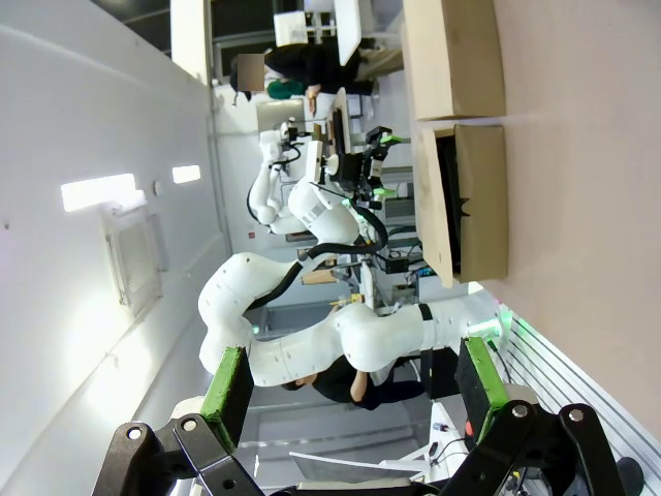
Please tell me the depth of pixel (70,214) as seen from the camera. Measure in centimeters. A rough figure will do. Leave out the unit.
194
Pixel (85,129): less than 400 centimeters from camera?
Yep.
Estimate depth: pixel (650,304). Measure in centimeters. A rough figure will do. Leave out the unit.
27
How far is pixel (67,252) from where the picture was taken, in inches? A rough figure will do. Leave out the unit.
74
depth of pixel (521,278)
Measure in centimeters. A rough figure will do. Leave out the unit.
52
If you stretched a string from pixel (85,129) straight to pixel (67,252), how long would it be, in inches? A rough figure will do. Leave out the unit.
35
